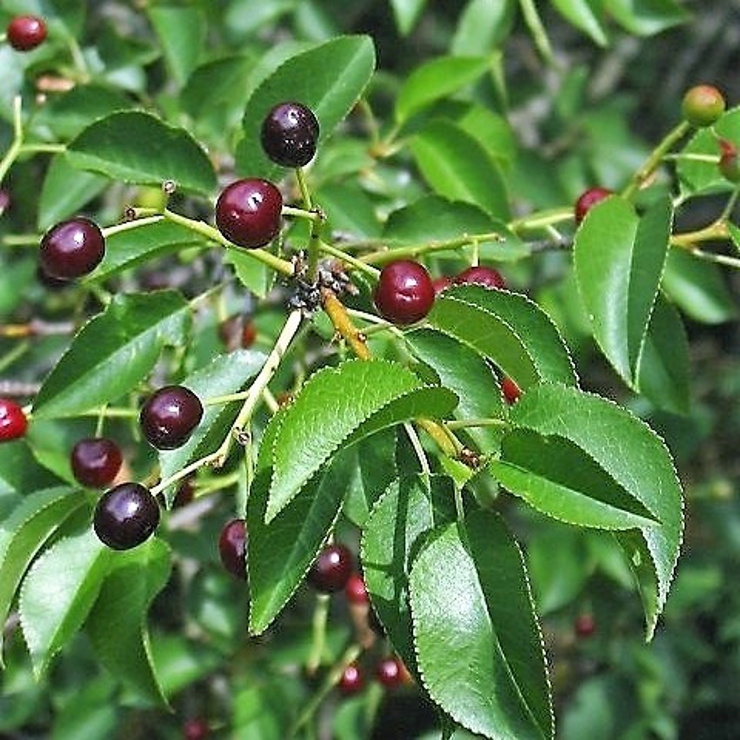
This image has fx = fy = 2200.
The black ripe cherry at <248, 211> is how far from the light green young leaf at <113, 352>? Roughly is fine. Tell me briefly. 48 millimetres or so.
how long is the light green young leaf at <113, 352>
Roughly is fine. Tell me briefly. It measures roughly 27 millimetres.
